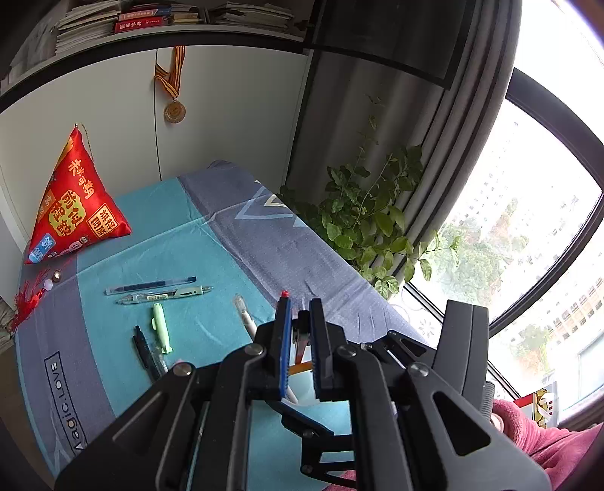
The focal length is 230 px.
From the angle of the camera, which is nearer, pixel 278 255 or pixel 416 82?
pixel 278 255

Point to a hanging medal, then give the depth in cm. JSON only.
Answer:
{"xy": [174, 111], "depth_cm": 48.4}

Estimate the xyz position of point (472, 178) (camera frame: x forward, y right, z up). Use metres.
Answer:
(0.597, 0.566, 0.229)

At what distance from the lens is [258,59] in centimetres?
53.5

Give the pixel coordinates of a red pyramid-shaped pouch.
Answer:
[77, 204]

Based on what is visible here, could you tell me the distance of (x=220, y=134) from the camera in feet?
2.15

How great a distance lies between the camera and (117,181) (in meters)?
0.49

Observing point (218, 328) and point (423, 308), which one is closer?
point (218, 328)

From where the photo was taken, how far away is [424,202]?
2.195ft

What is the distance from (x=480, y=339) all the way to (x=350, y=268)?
28.8cm

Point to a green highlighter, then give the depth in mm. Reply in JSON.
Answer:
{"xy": [162, 328], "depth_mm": 223}

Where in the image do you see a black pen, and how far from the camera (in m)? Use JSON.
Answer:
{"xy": [145, 353], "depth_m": 0.200}

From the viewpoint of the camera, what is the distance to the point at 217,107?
57.9 cm

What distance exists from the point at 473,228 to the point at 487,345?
2.661 feet

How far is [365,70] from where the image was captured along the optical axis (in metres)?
0.59

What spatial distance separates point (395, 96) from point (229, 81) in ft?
1.65

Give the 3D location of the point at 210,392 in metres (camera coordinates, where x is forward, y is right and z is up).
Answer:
(0.063, -0.032, -0.050)

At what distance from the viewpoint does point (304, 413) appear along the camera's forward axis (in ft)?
0.67

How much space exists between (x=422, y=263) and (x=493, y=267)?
0.40m

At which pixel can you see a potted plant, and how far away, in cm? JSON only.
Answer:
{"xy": [362, 222], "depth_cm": 68.1}

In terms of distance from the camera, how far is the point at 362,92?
2.101ft

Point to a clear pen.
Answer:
(164,295)

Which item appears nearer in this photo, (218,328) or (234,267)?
(218,328)
